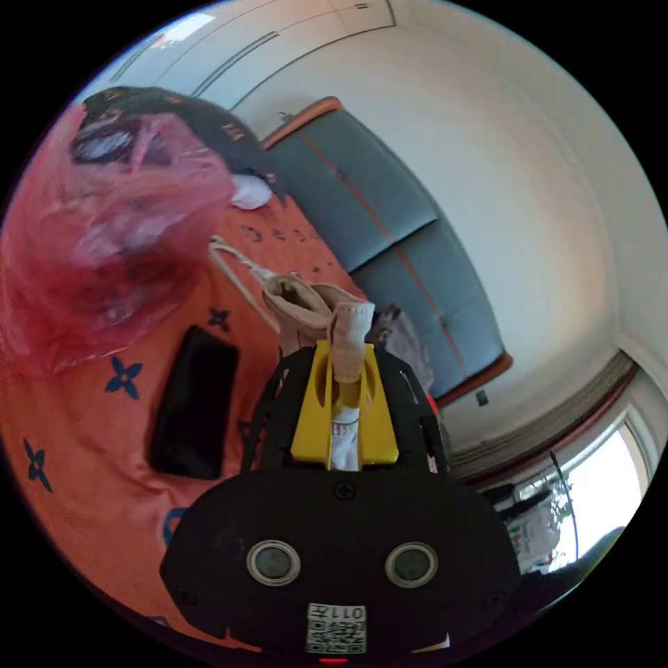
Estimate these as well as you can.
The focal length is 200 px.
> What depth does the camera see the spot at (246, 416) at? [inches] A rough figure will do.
9 inches.
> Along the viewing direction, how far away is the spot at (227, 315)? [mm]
268 millimetres.
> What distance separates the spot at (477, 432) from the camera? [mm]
1302 millimetres.
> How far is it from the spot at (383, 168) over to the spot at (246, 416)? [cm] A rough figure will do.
110 centimetres.
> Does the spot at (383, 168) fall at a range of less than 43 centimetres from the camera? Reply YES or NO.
NO.
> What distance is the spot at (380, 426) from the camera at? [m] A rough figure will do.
0.07 metres.
